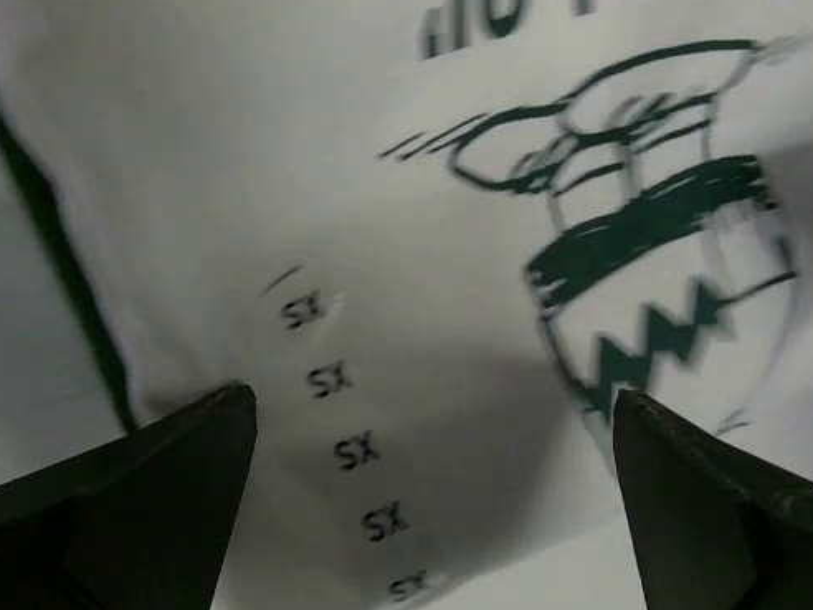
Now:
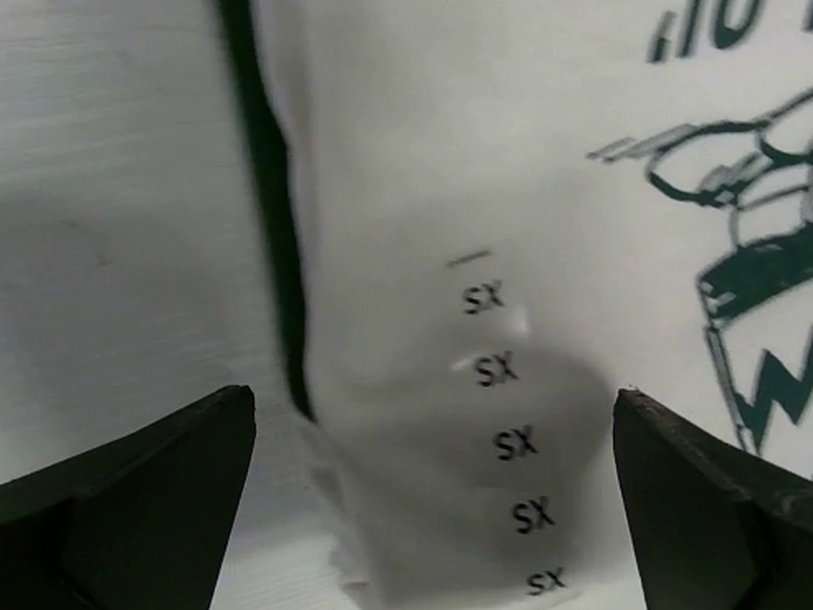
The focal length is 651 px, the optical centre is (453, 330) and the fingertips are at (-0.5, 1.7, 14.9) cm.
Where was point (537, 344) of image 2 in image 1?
[368, 349]
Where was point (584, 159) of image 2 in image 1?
[378, 160]
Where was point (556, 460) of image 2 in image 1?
[403, 462]
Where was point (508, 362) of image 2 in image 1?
[341, 371]
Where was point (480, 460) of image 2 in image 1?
[323, 472]
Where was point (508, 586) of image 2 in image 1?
[370, 596]
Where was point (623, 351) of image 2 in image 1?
[458, 347]
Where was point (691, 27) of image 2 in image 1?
[460, 20]
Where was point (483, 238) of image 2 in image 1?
[291, 252]
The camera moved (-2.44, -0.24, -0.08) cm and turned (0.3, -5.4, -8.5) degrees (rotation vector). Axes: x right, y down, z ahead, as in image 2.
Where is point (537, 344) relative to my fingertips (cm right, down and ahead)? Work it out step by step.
In image 1: (368, 349)
Lens distortion: small
Corrected for the turn = (368, 349) rotated by (-0.3, 5.4, 8.5) degrees = (427, 344)
Disparity in x = 427 - 537 = -110 px
Pixels from centre = 427 - 453 = -26 px
Depth = (focal length × move right - pixels from centre × move ahead) / disparity = (651 × (-2.44) - (-26) × (-0.08)) / (-110) = (-1588.44 - 2.08) / (-110) = -1590.52 / (-110) = 14.5 cm
Right of the camera = (x - centre x) × depth / focal length = (537 - 453) × 14.5 / 651 = 1.9 cm
Down from the camera = (y - centre y) × depth / focal length = (344 - 330) × 14.5 / 651 = 0.3 cm
Offset = (right, down, depth) - fingertips = (1.9, 0.3, 14.5) - (-0.5, 1.7, 14.9) = (2.4, -1.4, -0.4) cm
Would closing now pinch that exact spot? maybe
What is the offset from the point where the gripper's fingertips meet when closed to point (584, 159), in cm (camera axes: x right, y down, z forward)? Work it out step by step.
In image 1: (378, 160)
Lens distortion: small
Corrected for the turn = (378, 160) rotated by (-0.3, 5.4, 8.5) degrees = (465, 160)
Disparity in x = 465 - 584 = -119 px
Pixels from centre = 465 - 453 = 12 px
Depth = (focal length × move right - pixels from centre × move ahead) / disparity = (651 × (-2.44) - 12 × (-0.08)) / (-119) = (-1588.44 - (-0.96)) / (-119) = -1587.48 / (-119) = 13.3 cm
Right of the camera = (x - centre x) × depth / focal length = (584 - 453) × 13.3 / 651 = 2.7 cm
Down from the camera = (y - centre y) × depth / focal length = (159 - 330) × 13.3 / 651 = -3.5 cm
Offset = (right, down, depth) - fingertips = (2.7, -3.5, 13.3) - (-0.5, 1.7, 14.9) = (3.2, -5.2, -1.6) cm
Would closing now pinch that exact spot? no
